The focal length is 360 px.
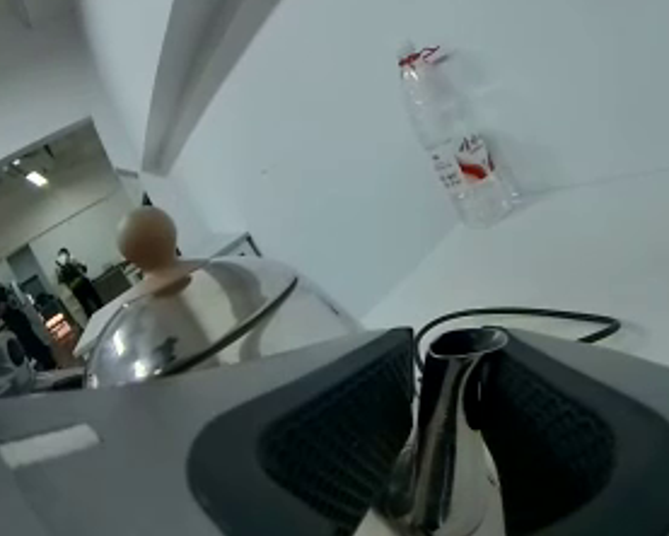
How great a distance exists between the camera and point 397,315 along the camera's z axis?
487mm

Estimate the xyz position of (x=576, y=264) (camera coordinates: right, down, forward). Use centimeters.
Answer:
(25.1, 0.9, 33.6)

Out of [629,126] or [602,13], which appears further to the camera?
[629,126]

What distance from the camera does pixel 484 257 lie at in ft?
1.534

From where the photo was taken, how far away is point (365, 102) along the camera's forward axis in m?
0.669

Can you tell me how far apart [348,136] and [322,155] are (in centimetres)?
15.0

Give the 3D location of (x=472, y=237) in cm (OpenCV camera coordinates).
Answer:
(20.6, -4.0, 52.9)

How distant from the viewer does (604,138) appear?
14.20 inches

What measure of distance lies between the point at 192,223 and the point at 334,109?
9.206 ft

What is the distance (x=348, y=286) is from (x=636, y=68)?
1.133 meters

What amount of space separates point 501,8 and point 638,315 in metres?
0.403

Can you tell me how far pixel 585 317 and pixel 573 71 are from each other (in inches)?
12.10

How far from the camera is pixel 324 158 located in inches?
35.98

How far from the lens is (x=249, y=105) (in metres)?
1.072

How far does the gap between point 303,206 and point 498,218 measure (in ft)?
2.544

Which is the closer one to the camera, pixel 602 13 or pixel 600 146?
pixel 602 13

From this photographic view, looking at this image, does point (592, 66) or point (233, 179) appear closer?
point (592, 66)

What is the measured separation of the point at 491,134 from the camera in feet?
1.634

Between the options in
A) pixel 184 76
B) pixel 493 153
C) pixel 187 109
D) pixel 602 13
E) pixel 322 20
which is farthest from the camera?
pixel 187 109

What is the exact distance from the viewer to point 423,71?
0.484m

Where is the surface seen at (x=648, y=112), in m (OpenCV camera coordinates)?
(0.366, -0.167, 0.295)

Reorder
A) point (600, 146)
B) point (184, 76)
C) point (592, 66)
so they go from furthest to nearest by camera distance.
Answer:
point (184, 76)
point (600, 146)
point (592, 66)

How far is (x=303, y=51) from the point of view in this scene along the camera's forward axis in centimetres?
72.3
